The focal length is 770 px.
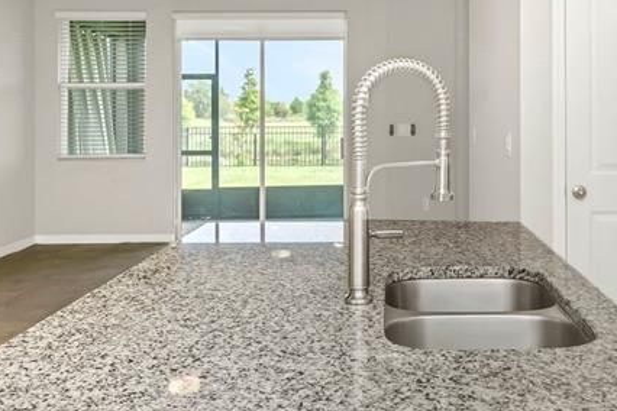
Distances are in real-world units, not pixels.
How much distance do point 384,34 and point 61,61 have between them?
3.27 metres

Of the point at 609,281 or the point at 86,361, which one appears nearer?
the point at 86,361

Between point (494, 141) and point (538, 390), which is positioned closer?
point (538, 390)

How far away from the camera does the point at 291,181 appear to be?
317 inches

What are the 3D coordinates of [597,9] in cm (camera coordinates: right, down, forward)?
(125, -84, 309)

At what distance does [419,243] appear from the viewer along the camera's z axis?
2.25 metres

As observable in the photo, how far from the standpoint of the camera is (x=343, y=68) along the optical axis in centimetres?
768

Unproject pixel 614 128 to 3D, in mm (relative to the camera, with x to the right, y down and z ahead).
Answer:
(1325, -327, 3144)

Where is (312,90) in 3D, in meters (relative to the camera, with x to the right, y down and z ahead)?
(0.05, -1.18, 7.82)

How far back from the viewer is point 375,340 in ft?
4.39

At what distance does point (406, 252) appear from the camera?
211cm

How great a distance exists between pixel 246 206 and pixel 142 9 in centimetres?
225

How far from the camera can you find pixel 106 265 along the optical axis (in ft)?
23.3

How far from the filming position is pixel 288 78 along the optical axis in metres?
7.82

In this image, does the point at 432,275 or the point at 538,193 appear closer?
the point at 432,275

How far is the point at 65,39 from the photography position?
8.06 m

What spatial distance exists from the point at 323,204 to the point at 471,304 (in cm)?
622

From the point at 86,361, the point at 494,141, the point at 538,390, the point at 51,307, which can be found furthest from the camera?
the point at 51,307

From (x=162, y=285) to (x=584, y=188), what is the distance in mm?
2026

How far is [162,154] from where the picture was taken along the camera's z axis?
26.3ft

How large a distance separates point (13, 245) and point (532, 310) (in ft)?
22.7

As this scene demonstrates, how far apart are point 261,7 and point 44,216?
302cm

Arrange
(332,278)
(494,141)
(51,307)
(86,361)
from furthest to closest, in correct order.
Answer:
(51,307), (494,141), (332,278), (86,361)
